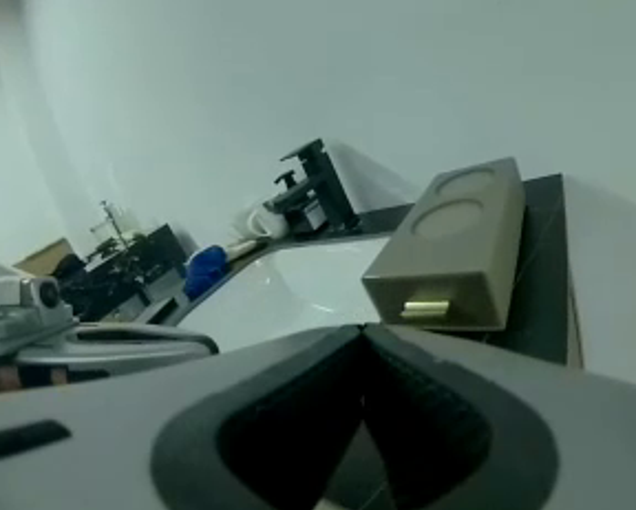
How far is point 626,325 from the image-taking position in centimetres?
47.0

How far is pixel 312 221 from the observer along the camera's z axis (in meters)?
0.683

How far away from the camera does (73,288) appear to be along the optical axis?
3.250 ft

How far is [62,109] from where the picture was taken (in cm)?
141.8

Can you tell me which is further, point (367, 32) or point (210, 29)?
point (210, 29)

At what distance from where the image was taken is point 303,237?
2.328 feet

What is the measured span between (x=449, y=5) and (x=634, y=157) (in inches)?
13.97

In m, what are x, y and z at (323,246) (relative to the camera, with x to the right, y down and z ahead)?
(0.010, -0.016, 0.650)

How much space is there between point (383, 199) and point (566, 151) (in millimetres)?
333

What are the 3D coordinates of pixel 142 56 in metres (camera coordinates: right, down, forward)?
(-0.538, -0.548, 0.818)

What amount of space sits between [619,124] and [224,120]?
2.587 feet

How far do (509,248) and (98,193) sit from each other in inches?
71.30

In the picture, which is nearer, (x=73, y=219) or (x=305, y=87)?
(x=305, y=87)

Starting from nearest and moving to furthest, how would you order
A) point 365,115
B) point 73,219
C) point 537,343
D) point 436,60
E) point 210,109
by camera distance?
point 537,343, point 436,60, point 365,115, point 210,109, point 73,219

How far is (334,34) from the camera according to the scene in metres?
0.483

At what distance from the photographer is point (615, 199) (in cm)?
38.0

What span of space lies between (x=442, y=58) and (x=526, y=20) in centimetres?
13.5

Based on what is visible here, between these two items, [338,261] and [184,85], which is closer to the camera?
[338,261]

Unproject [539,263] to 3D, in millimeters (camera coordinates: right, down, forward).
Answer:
(223, 19, 299)

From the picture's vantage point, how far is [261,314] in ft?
2.335

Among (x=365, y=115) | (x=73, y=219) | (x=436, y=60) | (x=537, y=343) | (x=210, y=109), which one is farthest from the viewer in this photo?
(x=73, y=219)

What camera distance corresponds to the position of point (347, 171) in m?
0.626

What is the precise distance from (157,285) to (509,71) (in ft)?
3.979
